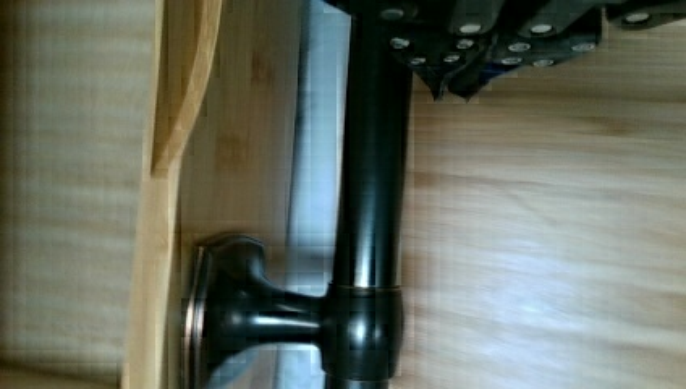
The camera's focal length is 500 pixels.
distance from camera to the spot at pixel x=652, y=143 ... 20.7 cm
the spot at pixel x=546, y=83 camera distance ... 21.9 cm
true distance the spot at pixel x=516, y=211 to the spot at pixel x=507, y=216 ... 0.5 cm
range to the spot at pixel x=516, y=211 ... 21.9 cm
